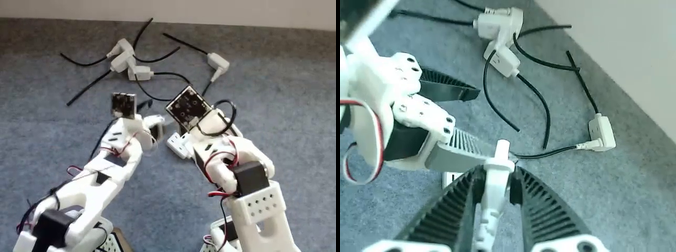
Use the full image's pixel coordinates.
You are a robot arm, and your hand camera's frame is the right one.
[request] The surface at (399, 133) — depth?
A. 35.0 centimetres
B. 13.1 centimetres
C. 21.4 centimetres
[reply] B
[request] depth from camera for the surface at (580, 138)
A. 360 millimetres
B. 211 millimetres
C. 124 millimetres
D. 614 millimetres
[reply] A
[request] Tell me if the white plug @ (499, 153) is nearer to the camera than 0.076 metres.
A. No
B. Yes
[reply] A
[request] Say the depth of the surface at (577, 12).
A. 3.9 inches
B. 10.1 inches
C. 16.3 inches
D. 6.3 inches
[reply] C
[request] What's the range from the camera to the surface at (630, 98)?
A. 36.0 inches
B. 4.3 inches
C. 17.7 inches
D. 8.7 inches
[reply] C
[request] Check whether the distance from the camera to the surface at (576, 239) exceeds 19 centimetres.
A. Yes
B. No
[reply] B
